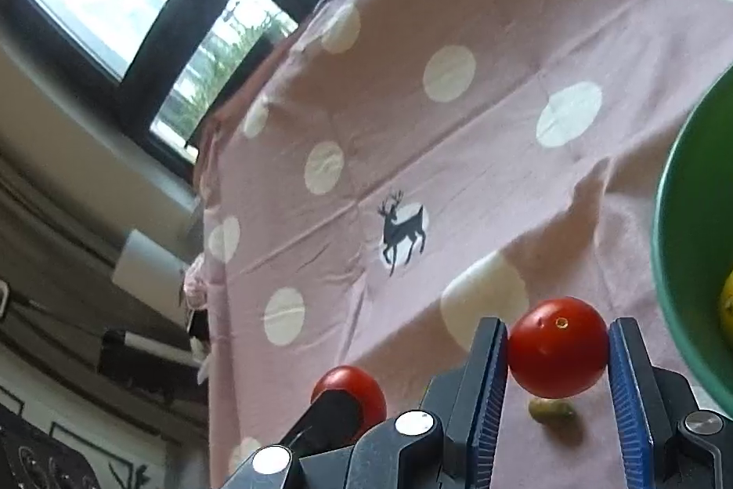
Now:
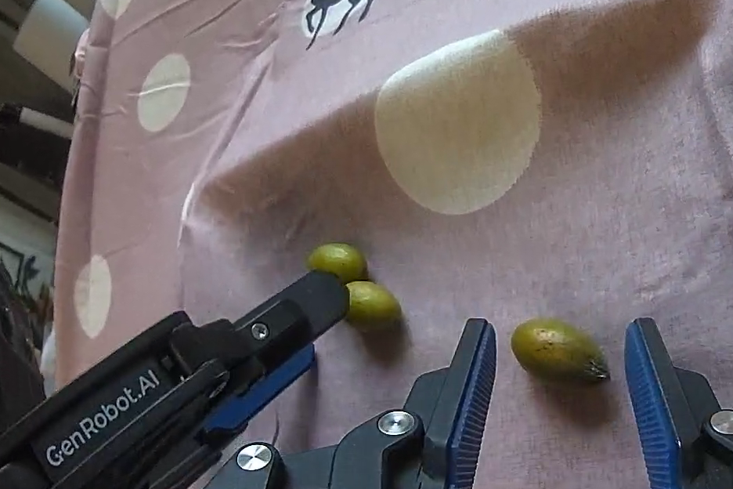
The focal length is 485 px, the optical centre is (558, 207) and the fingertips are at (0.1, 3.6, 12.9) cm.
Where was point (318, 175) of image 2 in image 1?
[416, 354]
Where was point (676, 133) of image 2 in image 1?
[590, 285]
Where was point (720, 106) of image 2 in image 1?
[602, 266]
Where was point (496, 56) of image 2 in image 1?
[498, 266]
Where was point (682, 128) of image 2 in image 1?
[592, 280]
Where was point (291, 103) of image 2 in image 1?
[388, 314]
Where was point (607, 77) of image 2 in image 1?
[554, 264]
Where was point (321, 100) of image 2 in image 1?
[408, 309]
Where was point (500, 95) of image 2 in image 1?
[505, 288]
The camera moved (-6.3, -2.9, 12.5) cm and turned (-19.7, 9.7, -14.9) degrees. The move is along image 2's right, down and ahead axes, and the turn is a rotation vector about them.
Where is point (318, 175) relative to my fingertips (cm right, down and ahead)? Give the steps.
In image 1: (416, 354)
Lens distortion: too large to triangulate
Depth by eye ~ 18.7 cm
Right of the camera ~ -10.2 cm
Down from the camera ~ -1.3 cm
Offset = (right, down, depth) - fingertips = (-10.2, -1.3, 18.7) - (0.1, 3.6, 12.9) = (-10.3, -4.9, 5.8) cm
Would the fingertips close on that exact spot? no
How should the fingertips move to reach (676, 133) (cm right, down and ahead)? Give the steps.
In image 1: (590, 285)
Lens distortion: small
With the camera's turn undone = (590, 285) rotated by (19.7, -9.7, 14.9) degrees = (508, 113)
Parallax in x = 508 - 676 = -168 px
Pixels from centre = 508 - 558 = -50 px
Depth = (focal length * move right - pixels from centre * move ahead) / parallax = (485 * (-6.3) - (-50) * 12.5) / (-168) = (-3055.5 - (-625)) / (-168) = -2430.5 / (-168) = 14.5 cm
Right of the camera = (x - centre x) * depth / focal length = (676 - 558) * 14.5 / 485 = 3.5 cm
Down from the camera = (y - centre y) * depth / focal length = (133 - 207) * 14.5 / 485 = -2.2 cm
Offset = (right, down, depth) - fingertips = (3.5, -2.2, 14.5) - (0.1, 3.6, 12.9) = (3.4, -5.8, 1.6) cm
Would the fingertips close on that exact spot? no
